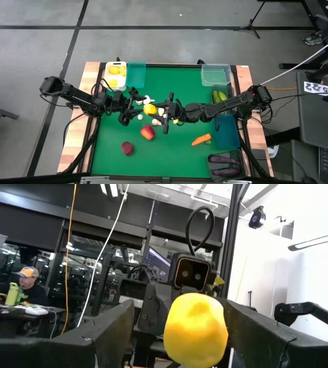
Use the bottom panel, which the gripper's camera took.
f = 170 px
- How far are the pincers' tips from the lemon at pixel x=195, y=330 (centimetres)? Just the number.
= 1.7
